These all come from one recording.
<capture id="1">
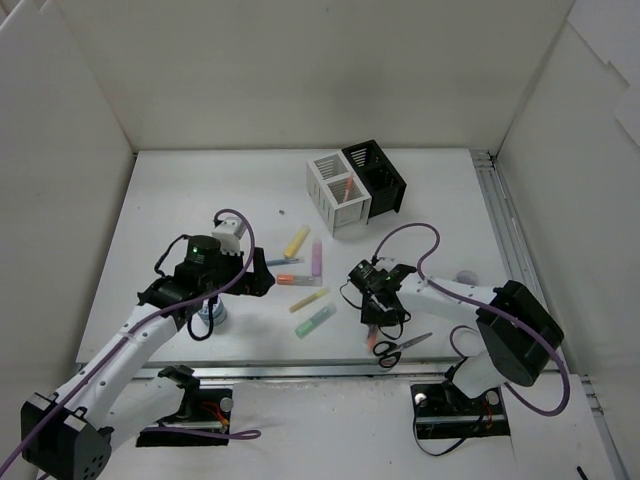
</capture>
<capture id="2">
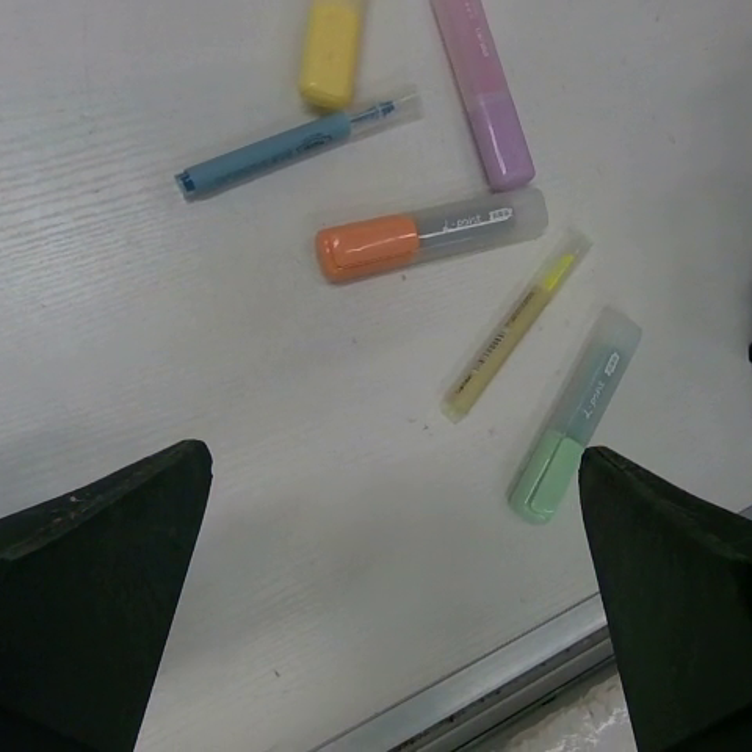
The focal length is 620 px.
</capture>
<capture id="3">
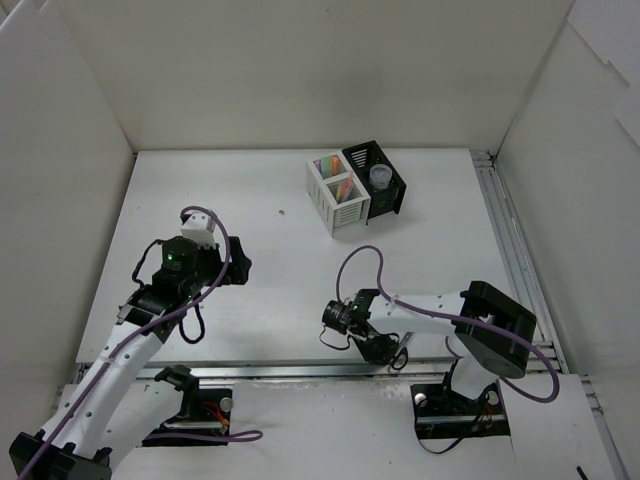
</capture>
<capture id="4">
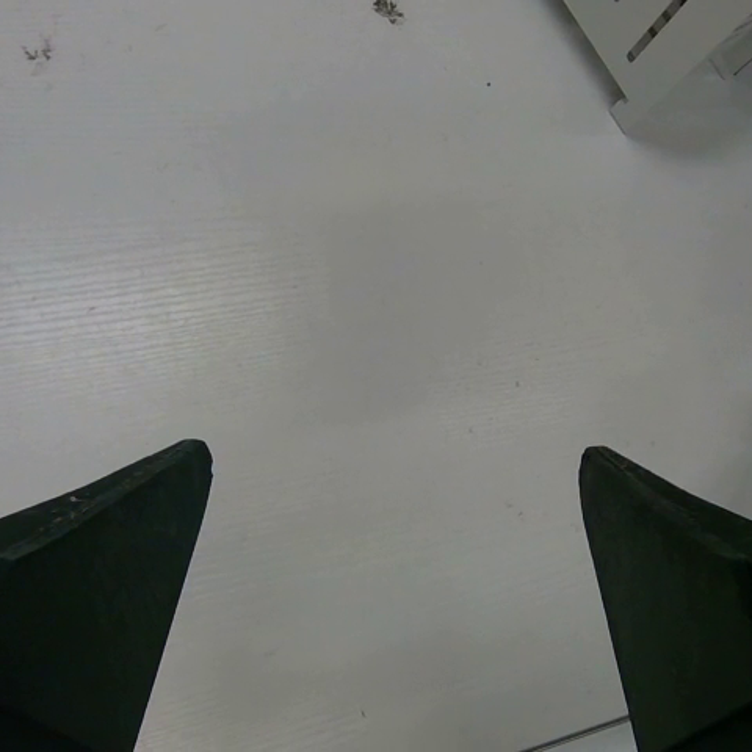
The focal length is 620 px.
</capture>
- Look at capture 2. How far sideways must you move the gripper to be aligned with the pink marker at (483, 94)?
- The lateral offset of the pink marker at (483, 94) from the gripper fingertips is 3.8 cm right.
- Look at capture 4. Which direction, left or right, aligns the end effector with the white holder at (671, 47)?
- To center on the white holder at (671, 47), the arm must translate right.
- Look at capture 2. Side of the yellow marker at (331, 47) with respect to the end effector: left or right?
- Measured against the claw, the yellow marker at (331, 47) lies left.
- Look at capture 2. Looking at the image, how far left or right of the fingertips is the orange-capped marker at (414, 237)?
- The left/right gap between the gripper fingers and the orange-capped marker at (414, 237) measures 0.5 cm right.
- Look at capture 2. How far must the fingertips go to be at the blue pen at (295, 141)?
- Distance from the fingertips to the blue pen at (295, 141): 17.7 cm.
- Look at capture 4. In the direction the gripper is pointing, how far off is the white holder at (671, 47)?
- In the gripper's forward direction, the gap from the tips to the white holder at (671, 47) measures 28.2 cm.
